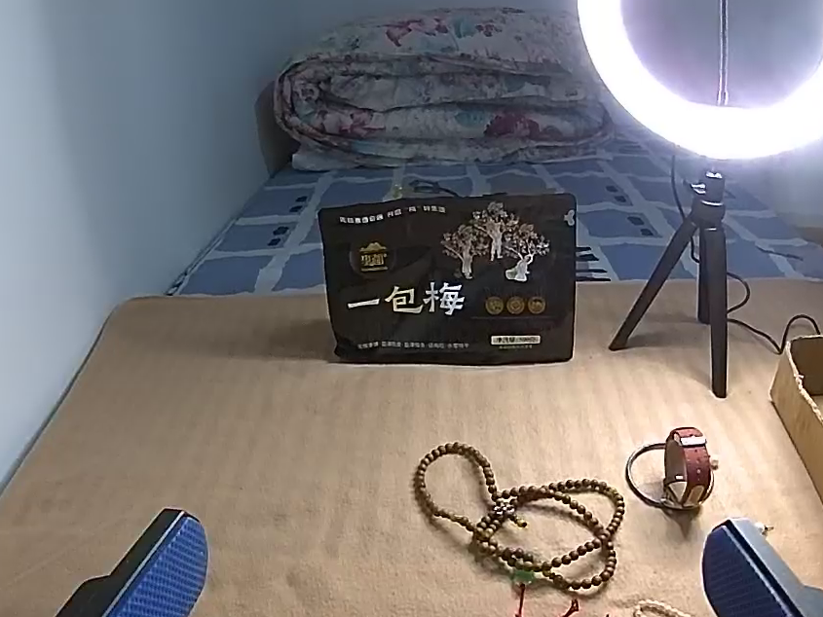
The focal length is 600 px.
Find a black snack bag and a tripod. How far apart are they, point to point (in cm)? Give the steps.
Black snack bag: at (454, 276), depth ≈ 55.8 cm
Tripod: at (702, 224), depth ≈ 50.8 cm
Offset across the image ≈ 23.2 cm
Depth offset = 55.8 − 50.8 = 5.0 cm
Total distance = √(offset across the image² + depth offset²) = √(23.2² + 5.0²) = 23.7 cm
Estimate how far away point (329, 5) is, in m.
1.392
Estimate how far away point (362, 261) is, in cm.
55.0
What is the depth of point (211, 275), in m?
0.811
